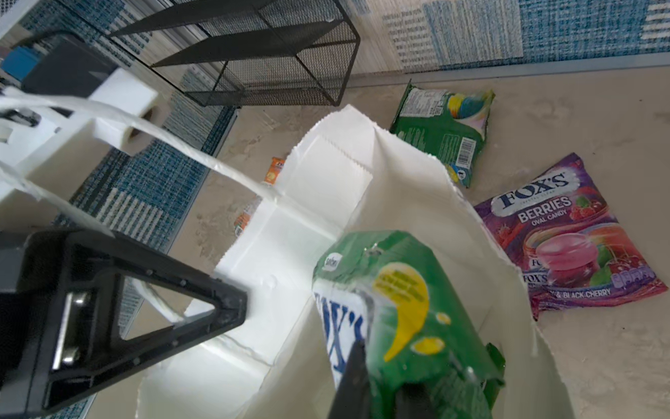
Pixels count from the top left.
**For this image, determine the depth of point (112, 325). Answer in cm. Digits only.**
18.5

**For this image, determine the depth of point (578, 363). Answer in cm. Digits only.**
30.7

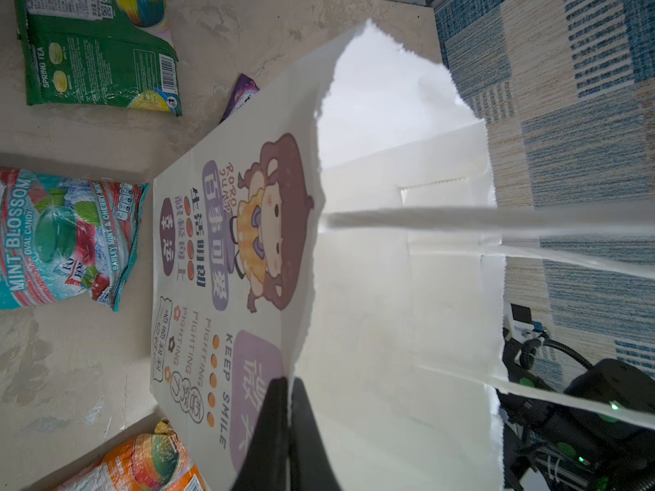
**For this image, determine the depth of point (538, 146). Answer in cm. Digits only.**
59.6

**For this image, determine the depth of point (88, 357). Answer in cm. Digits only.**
26.0

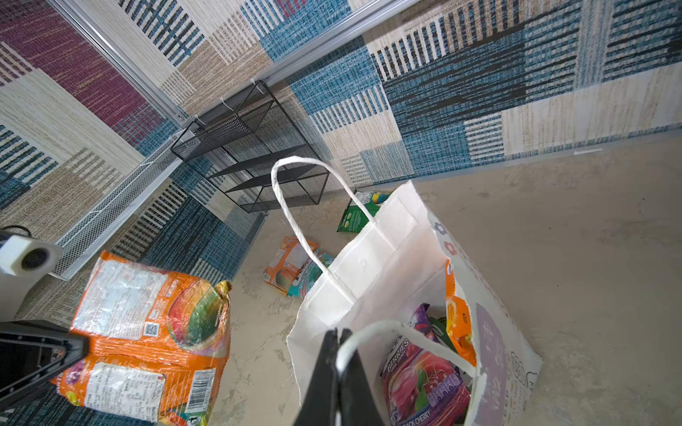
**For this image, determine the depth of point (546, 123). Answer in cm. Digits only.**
48.9

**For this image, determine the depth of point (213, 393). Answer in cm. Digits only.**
22.3

